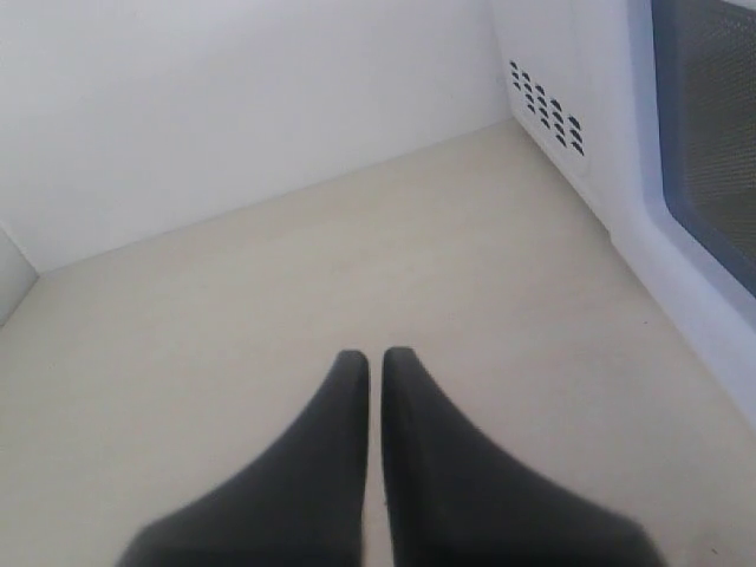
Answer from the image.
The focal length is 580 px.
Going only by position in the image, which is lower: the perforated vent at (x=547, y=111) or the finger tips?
The finger tips are lower in the image.
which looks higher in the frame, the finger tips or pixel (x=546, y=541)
The finger tips are higher in the frame.
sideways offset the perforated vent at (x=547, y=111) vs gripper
Maybe 12.9 centimeters to the right.
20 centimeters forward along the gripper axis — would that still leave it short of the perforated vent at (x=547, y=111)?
yes
